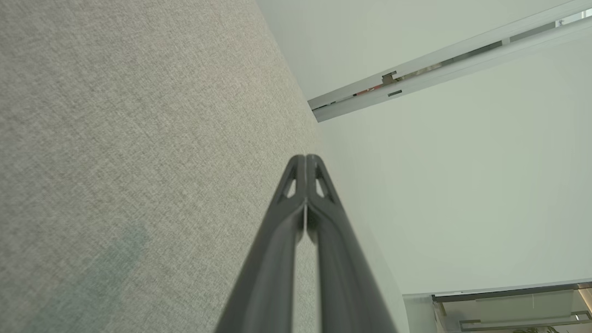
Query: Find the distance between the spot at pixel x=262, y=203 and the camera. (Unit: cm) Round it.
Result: 24 cm
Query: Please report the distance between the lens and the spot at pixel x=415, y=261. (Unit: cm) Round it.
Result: 106 cm
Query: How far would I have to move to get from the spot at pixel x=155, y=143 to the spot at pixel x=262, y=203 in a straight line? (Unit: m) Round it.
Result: 0.11 m
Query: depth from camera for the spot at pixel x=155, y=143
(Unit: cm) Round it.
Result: 16 cm
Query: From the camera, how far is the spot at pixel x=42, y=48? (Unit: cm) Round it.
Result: 12 cm
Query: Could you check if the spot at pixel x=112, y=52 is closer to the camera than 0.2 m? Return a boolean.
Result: True
